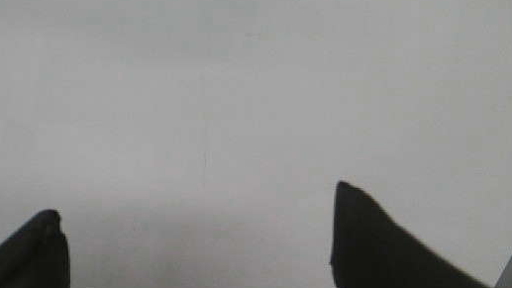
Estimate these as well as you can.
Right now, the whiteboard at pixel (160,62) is 20 centimetres from the gripper tips.
